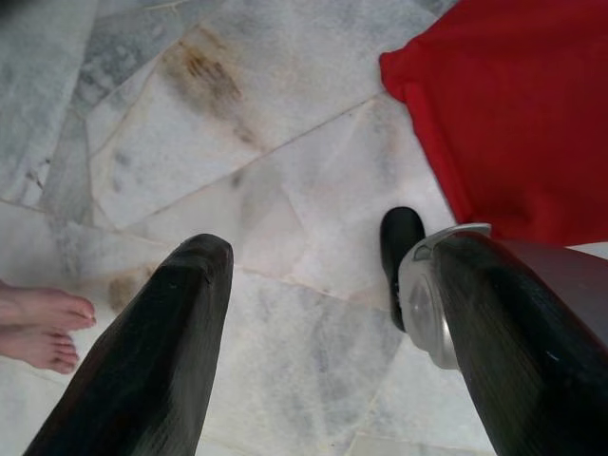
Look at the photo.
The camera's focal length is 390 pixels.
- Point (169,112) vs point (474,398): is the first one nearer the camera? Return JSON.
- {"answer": false}
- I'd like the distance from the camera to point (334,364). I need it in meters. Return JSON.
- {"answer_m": 0.645}
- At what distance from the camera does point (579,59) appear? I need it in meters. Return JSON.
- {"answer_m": 0.364}
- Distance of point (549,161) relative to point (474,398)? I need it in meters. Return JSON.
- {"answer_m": 0.430}
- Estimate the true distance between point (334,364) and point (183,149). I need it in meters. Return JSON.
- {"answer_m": 0.451}
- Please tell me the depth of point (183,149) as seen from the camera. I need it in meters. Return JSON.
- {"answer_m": 0.681}
